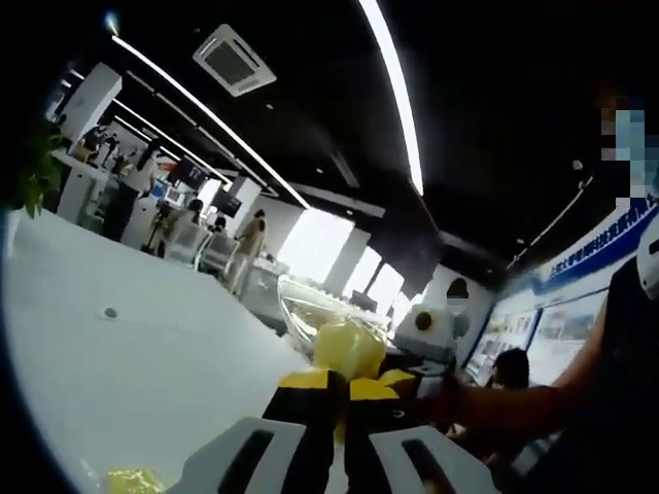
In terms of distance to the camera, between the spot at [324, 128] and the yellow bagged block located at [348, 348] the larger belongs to the spot at [324, 128].
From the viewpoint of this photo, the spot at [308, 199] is 4.98 metres away.
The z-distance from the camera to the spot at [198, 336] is 0.50 metres.
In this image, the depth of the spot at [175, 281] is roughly 0.69 metres.
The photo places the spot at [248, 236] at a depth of 2.94 metres.
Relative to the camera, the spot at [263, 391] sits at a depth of 0.45 metres.
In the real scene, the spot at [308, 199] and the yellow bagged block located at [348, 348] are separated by 5.19 metres, point to point.
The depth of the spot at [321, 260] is 4.72 metres.
